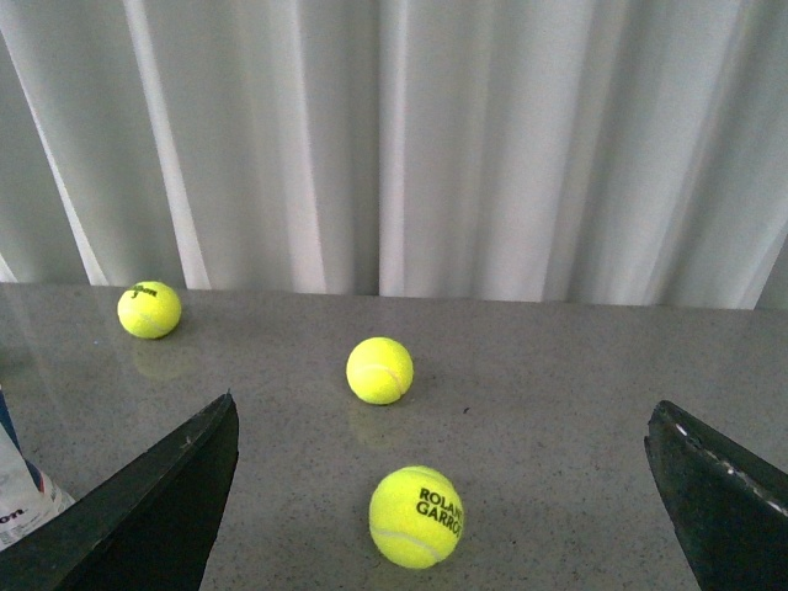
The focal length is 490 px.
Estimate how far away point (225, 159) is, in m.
0.624
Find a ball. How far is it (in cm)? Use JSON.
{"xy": [419, 516], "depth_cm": 32.8}
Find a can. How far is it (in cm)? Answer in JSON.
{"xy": [20, 493], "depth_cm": 29.6}
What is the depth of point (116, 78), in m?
0.580
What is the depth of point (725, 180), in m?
0.626
